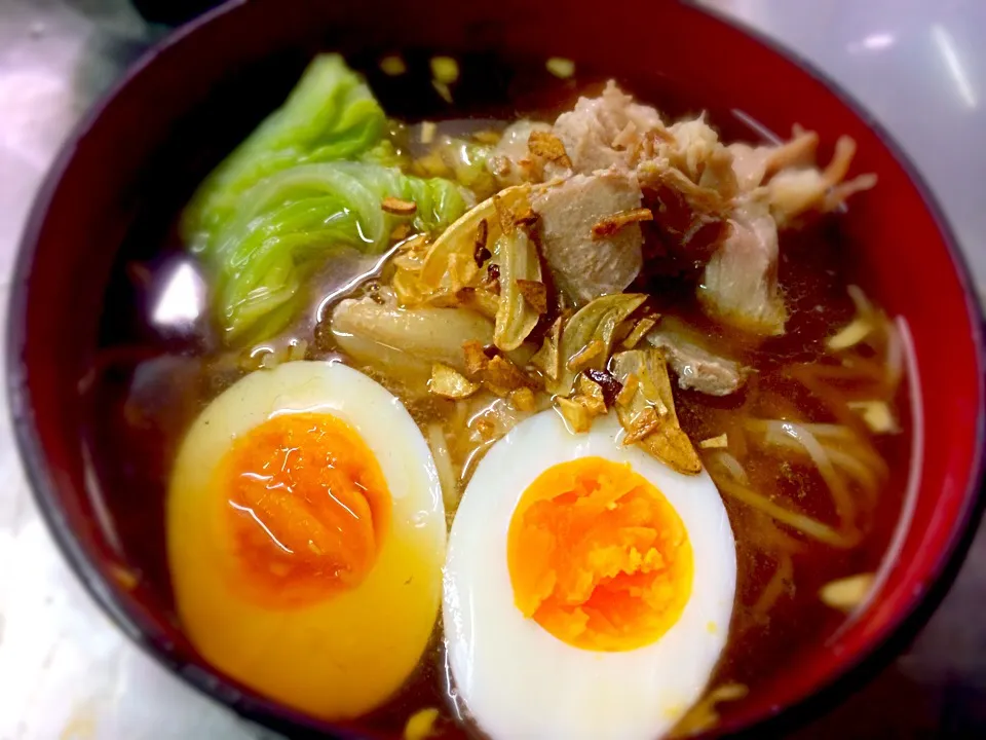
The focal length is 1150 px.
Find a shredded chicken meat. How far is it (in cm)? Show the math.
Position in the image: (679, 200)
Opposite edges: (494, 170), (867, 188)
Size in the image = √((867 − 494)² + (188 − 170)²) = 373 px
True size ≈ 6.2 cm
Distance from the camera = focal length × true size ÷ size in the image = 1150 × 6.2 ÷ 373 = 19.1 cm
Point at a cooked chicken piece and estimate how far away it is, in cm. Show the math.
Position in the image: (798, 175)
Opposite edges: (732, 168), (875, 183)
Size in the image = √((875 − 732)² + (183 − 168)²) = 144 px
True size ≈ 2.5 cm
Distance from the camera = focal length × true size ÷ size in the image = 1150 × 2.5 ÷ 144 = 20.0 cm
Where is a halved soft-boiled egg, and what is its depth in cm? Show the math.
Position in the image: (306, 538)
Opposite edges: (288, 365), (328, 716)
Size in the image = √((328 − 288)² + (716 − 365)²) = 353 px
True size ≈ 5.3 cm
Distance from the camera = focal length × true size ÷ size in the image = 1150 × 5.3 ÷ 353 = 17.3 cm
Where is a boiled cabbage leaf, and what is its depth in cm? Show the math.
Position in the image: (303, 200)
Opposite edges: (213, 311), (383, 114)
Size in the image = √((383 − 213)² + (311 − 114)²) = 260 px
True size ≈ 4.5 cm
Distance from the camera = focal length × true size ÷ size in the image = 1150 × 4.5 ÷ 260 = 19.9 cm
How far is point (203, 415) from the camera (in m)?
0.182
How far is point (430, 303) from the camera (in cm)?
18.7
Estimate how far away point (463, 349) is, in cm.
18.7
